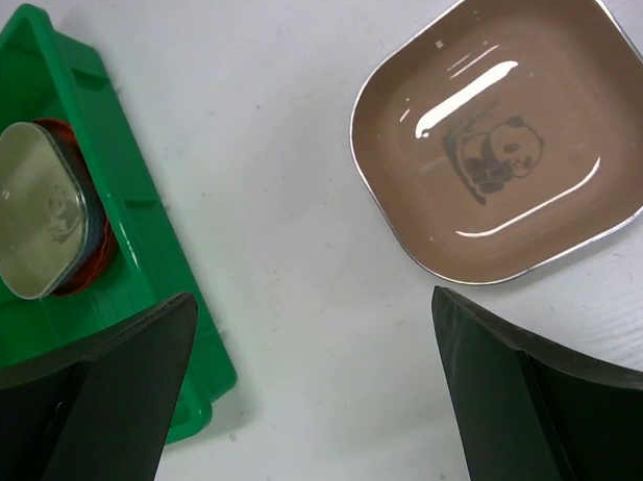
How far back from the lens is the spot at pixel [317, 124]? Answer in a sentence.
The spot at pixel [317, 124] lies at roughly 29.7 cm from the camera.
Is the gap between the camera and the spot at pixel [615, 461] smaller than 11 cm?
yes
Quick one: depth of the spot at pixel [487, 126]? Answer in a sentence.
The spot at pixel [487, 126] has a depth from the camera of 24.6 cm.
How much distance separates the camera from the spot at pixel [220, 158]? Answer in a sentence.
The camera is separated from the spot at pixel [220, 158] by 33.7 cm.
I want to know how far the spot at pixel [437, 408] is from the camera. Answer in a sentence.
Relative to the camera, the spot at pixel [437, 408] sits at a depth of 27.4 cm.
Work out how far the spot at pixel [242, 410] is from the camera's viewpoint. Answer in a sentence.
The spot at pixel [242, 410] appears at a camera distance of 34.6 cm.
